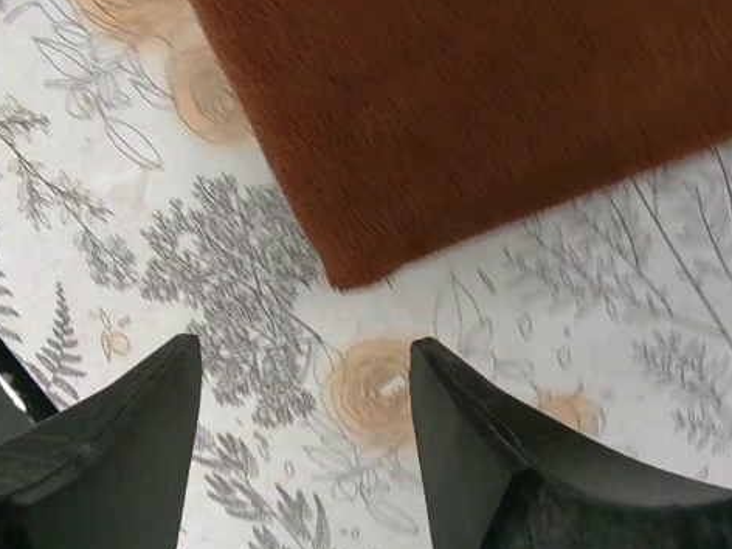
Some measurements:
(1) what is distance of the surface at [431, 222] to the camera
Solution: 18.3 centimetres
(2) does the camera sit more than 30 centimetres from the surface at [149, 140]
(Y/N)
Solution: N
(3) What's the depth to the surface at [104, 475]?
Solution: 7.9 centimetres
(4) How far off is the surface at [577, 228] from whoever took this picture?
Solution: 19.3 centimetres
